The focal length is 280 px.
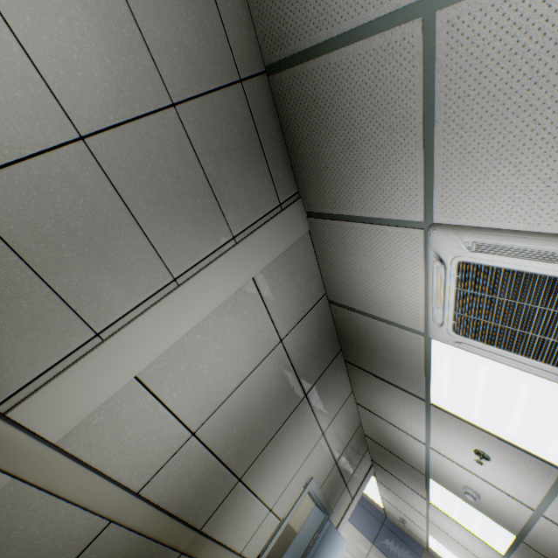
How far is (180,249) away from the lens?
1.68 meters

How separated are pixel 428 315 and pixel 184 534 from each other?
8.33 feet

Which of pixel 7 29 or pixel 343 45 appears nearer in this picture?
pixel 7 29

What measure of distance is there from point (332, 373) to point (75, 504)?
2.56 m

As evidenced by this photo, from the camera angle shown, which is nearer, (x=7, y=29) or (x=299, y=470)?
(x=7, y=29)

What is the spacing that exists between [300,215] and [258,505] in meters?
2.98

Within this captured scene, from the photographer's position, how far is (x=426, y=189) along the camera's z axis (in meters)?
1.57

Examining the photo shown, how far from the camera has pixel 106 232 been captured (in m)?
1.39

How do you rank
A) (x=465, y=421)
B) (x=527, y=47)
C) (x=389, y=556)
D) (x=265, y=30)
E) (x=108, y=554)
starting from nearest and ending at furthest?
1. (x=527, y=47)
2. (x=265, y=30)
3. (x=108, y=554)
4. (x=465, y=421)
5. (x=389, y=556)

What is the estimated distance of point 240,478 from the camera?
8.55 ft

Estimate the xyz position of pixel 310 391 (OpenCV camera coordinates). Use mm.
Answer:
(357, 1258, 3128)

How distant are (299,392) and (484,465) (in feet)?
6.46

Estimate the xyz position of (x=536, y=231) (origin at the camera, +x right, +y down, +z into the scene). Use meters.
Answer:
(1.22, -0.23, 1.33)

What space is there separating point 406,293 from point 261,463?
217cm

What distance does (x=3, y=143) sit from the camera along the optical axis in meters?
1.08

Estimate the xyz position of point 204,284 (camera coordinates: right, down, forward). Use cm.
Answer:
(-49, 4, 182)

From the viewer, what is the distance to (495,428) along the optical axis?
7.76ft

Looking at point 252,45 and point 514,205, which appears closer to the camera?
point 514,205

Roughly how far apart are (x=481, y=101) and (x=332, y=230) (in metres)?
1.20

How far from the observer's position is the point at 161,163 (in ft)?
4.89

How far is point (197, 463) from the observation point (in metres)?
2.19

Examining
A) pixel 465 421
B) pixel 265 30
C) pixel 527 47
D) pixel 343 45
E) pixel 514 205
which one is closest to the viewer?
pixel 527 47

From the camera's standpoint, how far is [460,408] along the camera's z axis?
2.51m
